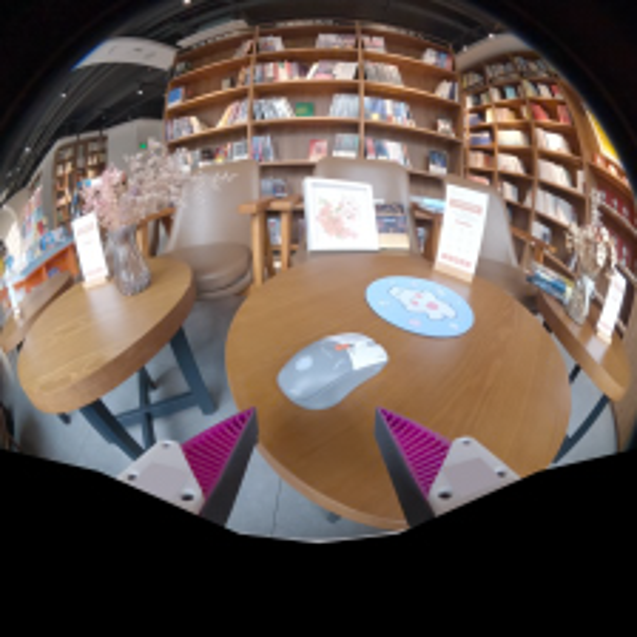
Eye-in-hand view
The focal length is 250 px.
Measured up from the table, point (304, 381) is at 2.2 centimeters.
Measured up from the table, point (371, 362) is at 2.2 centimeters.
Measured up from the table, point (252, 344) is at 0.0 centimeters.
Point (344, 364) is 3.2 centimeters above the table.
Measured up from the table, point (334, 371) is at 3.1 centimeters.
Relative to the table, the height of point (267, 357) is 0.0 centimeters.
